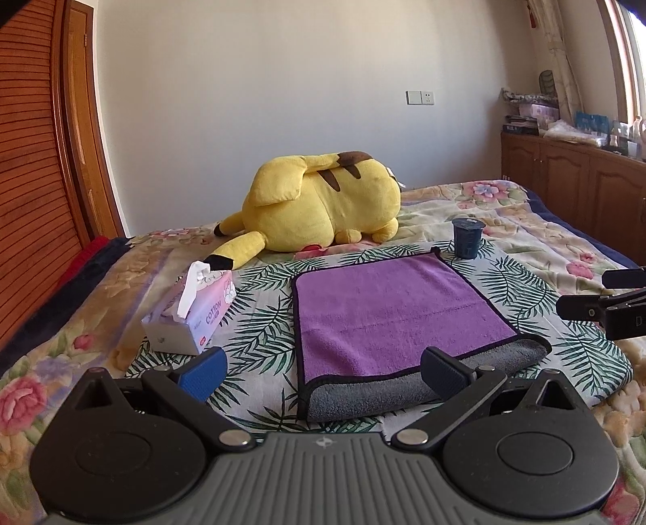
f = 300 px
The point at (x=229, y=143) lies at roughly 148 cm from the camera.
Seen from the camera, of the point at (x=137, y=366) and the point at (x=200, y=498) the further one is the point at (x=137, y=366).
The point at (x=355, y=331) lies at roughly 38 cm from the camera.
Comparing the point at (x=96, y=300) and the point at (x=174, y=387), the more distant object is the point at (x=96, y=300).
